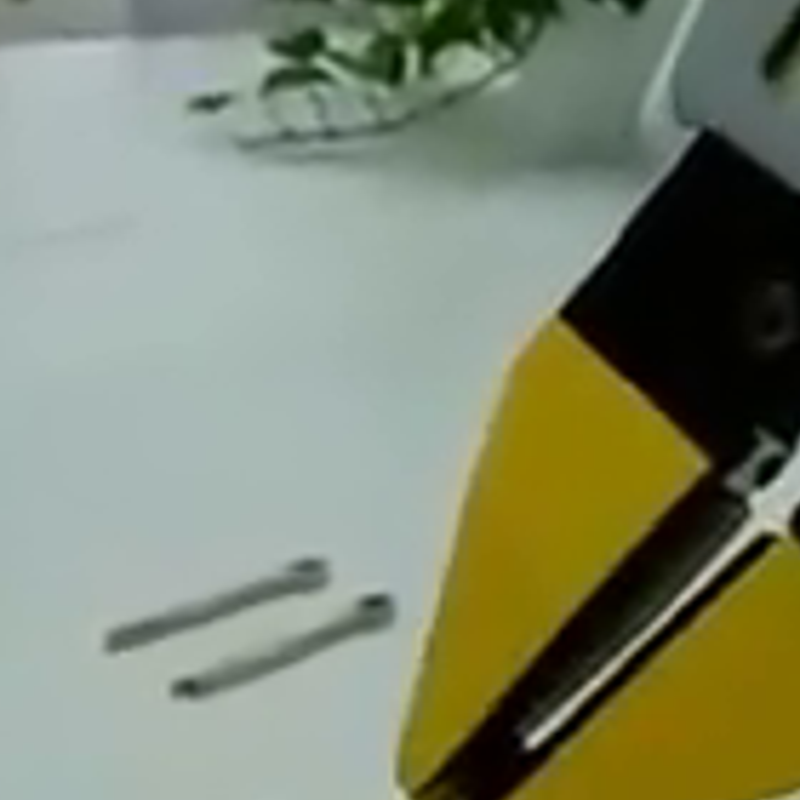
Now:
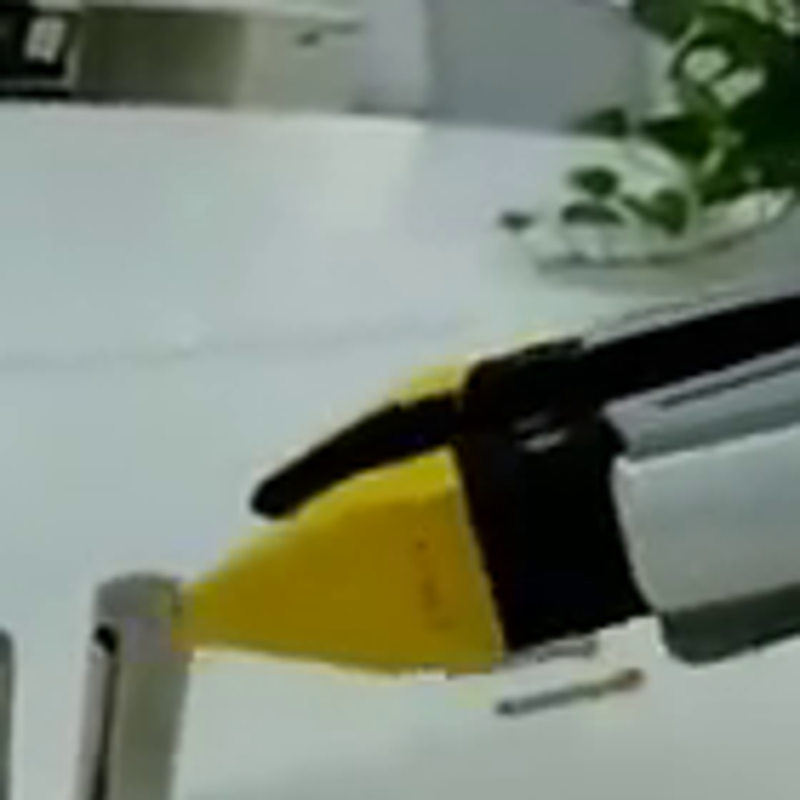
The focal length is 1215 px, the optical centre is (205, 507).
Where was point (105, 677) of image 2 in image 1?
out of view
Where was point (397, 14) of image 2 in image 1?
out of view
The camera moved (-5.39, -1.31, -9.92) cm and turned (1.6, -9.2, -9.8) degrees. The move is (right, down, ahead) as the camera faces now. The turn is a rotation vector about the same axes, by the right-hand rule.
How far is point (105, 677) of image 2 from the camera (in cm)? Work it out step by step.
In image 1: out of view, so can't triangulate
Depth ≈ 22.1 cm
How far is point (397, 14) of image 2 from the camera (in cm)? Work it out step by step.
In image 1: out of view, so can't triangulate
Depth ≈ 335.7 cm
